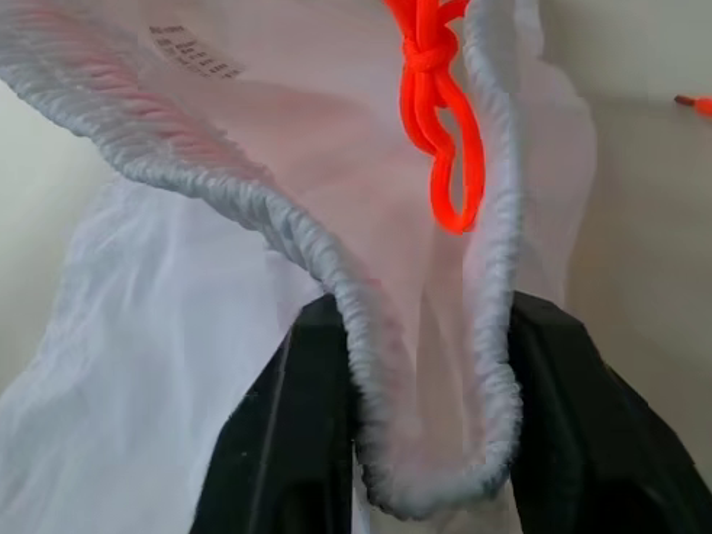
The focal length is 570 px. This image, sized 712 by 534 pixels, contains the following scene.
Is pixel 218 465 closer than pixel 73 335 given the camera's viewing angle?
Yes

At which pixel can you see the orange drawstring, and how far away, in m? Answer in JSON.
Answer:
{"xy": [434, 68], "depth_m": 0.113}

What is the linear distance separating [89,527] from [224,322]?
0.307 feet

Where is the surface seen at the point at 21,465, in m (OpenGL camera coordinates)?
(-0.145, -0.086, -0.250)

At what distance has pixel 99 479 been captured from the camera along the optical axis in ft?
0.739

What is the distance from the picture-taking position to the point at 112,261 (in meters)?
0.274

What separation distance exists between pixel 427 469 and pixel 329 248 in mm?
30

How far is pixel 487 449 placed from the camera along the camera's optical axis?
0.217 feet

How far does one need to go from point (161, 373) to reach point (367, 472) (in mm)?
183

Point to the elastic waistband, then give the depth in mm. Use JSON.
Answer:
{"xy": [434, 466], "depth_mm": 66}

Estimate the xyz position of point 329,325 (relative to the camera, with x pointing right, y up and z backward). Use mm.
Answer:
(-3, -7, -72)

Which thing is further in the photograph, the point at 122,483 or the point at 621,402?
the point at 122,483

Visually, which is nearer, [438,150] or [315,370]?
[315,370]

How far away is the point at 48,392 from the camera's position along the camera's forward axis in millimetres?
260

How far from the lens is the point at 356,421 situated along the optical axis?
0.068 metres

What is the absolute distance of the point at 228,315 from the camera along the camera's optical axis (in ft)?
0.714

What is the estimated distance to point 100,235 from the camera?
0.937ft

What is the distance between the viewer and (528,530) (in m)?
0.070
